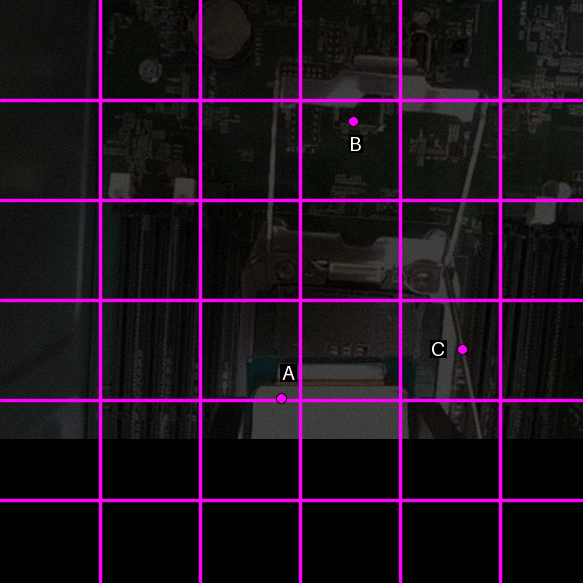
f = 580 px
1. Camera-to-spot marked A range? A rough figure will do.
6 in
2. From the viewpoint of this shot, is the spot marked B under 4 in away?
no
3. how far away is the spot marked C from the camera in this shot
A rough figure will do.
8 in
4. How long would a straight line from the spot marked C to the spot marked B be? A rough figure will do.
3 in
